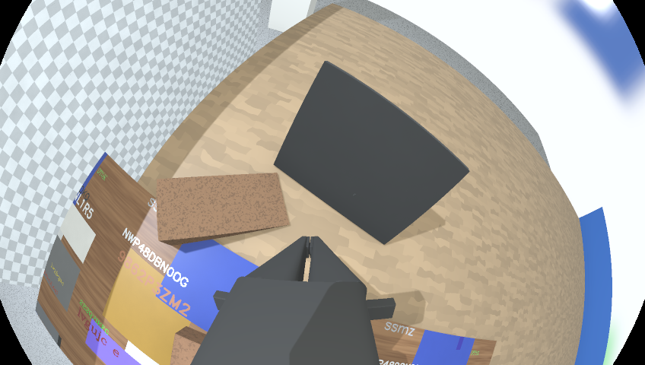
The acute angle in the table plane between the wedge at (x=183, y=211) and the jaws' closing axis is 18 deg.
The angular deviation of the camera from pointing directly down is 29 deg.
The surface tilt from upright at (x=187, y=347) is 90 deg.
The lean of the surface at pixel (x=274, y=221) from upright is 77 deg.
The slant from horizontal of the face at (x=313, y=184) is 66 deg.
